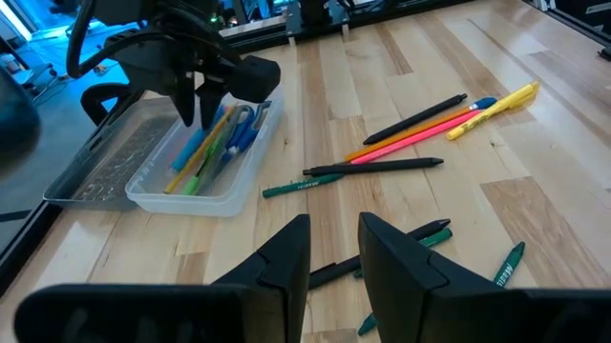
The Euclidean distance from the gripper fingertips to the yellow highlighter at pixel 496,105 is 32.6 cm.
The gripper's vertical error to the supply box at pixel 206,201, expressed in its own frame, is 7.1 cm down.
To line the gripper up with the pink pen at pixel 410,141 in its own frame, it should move 10.2 cm to the right and 2.6 cm down.
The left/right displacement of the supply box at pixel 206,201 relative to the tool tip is 10.9 cm to the left.
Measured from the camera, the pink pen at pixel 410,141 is 34.1 cm away.
